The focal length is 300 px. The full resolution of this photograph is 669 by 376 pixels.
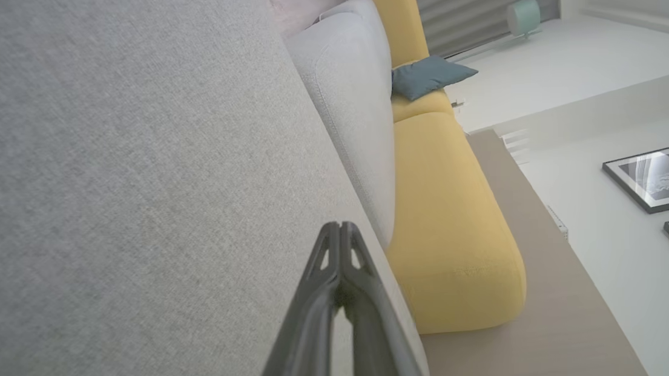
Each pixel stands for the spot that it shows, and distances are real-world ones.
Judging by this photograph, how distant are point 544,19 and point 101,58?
4.230 meters

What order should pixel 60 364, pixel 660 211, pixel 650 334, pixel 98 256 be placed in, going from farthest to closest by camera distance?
pixel 660 211 → pixel 650 334 → pixel 98 256 → pixel 60 364

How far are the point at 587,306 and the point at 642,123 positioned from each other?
1.644m

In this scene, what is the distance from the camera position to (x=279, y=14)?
55.72 inches

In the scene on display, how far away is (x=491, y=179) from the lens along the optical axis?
1468 mm

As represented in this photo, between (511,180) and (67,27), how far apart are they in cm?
160.9

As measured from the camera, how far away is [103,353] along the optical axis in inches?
4.74

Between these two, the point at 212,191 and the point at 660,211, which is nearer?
the point at 212,191

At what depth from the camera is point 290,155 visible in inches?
11.85

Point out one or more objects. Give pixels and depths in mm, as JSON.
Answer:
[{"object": "blue pillow", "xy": [428, 74], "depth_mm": 1865}]

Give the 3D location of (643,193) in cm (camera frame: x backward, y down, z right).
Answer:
(-132.4, 2.4, 147.0)

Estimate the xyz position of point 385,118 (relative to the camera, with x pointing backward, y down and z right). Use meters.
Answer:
(-1.159, -0.270, 0.199)

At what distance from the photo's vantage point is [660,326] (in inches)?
35.73

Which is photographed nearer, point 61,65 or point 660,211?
point 61,65

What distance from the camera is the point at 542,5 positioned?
3098mm

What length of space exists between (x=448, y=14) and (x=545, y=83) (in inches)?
66.68

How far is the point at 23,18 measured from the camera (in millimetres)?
123

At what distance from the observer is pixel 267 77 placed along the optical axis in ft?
1.013
